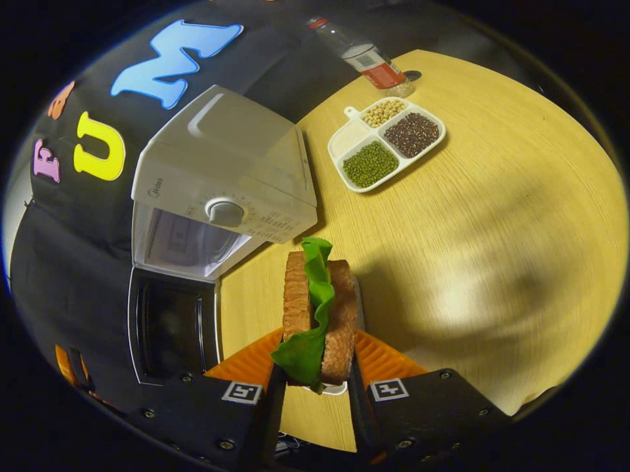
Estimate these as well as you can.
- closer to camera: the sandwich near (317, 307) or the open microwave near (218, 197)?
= sandwich
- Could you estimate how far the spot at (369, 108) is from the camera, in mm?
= 265
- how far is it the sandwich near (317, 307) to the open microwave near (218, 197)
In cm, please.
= 16.2
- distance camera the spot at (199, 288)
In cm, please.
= 47.9
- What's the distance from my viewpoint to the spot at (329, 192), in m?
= 0.300
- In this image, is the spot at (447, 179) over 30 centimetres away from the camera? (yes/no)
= No.
